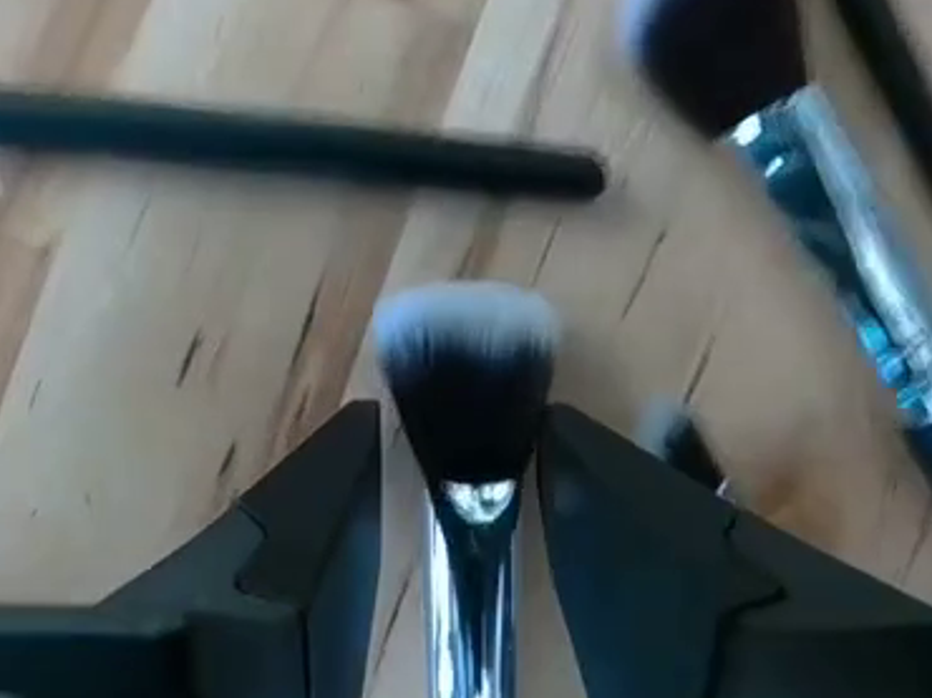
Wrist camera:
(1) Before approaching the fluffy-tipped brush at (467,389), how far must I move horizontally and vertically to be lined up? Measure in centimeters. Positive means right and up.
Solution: (-0.2, 1.4)
